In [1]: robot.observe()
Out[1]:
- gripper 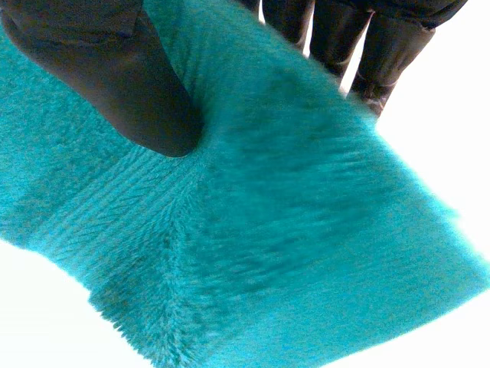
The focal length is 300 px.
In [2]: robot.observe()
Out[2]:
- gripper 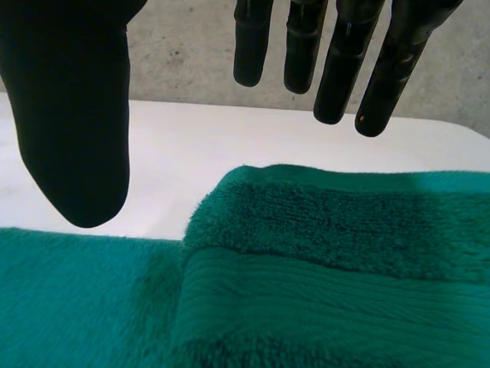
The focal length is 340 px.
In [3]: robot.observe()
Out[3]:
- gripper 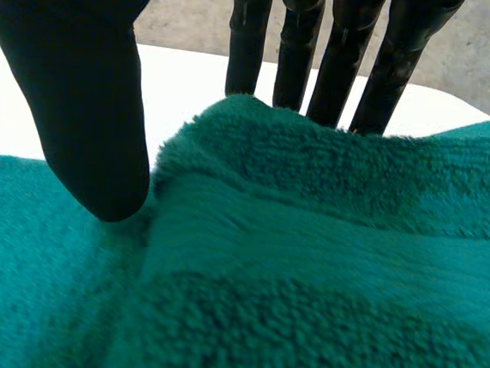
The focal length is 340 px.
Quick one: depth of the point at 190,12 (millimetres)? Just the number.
477

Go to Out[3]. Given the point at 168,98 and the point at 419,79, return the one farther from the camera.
point at 419,79

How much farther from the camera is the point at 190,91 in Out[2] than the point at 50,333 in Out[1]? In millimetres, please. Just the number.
183

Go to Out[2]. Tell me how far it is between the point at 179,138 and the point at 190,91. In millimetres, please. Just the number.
176

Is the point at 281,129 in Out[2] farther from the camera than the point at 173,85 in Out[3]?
Yep.

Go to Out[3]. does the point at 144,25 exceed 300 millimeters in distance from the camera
Yep.

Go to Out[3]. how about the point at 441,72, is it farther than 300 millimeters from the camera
Yep.

